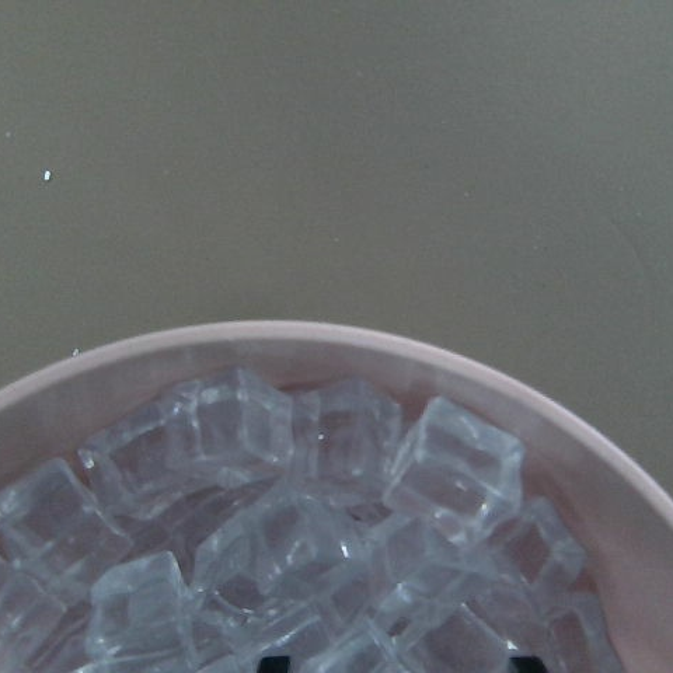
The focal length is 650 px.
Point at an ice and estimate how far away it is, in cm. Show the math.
Position in the image: (60, 540)
Opposite edges: (14, 483), (94, 580)
Span in the image = √((94 − 14)² + (580 − 483)²) = 126 px
Real span ≈ 3.5 cm
Depth = focal length × real span / span in the image = 650 × 3.5 / 126 = 18.1 cm
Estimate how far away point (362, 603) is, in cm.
16.8
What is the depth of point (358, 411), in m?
0.186
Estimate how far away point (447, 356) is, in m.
0.218
